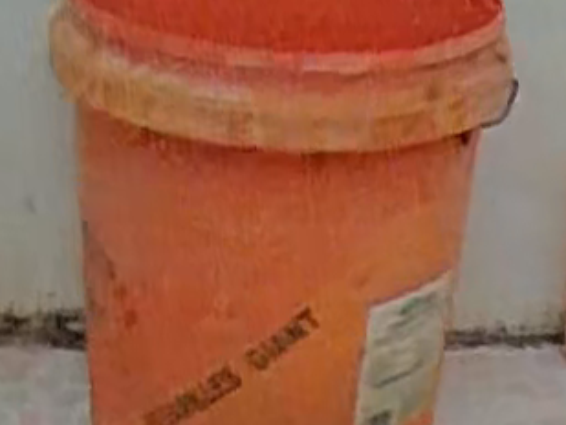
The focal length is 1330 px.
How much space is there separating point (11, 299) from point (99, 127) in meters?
0.34

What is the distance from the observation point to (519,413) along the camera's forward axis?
3.803ft

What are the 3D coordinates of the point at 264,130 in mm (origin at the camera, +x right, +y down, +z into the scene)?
(-10, -46, 751)

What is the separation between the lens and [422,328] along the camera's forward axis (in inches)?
36.12

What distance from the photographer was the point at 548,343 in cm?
121.1

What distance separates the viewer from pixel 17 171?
38.21 inches

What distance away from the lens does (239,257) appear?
0.85 m

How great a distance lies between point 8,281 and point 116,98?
0.35m

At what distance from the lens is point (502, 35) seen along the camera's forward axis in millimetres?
853

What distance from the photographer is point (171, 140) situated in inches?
30.50

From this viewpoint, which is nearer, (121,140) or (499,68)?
(121,140)

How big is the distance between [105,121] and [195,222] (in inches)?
3.23

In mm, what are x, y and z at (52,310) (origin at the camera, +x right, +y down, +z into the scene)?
(-190, 81, 1116)

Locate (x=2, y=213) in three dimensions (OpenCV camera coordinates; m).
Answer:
(-0.210, 0.001, 1.019)

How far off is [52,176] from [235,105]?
0.27m

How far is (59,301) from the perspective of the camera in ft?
3.64

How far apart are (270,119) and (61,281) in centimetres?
39.5

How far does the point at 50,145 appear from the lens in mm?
920

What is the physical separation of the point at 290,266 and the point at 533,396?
0.39 m
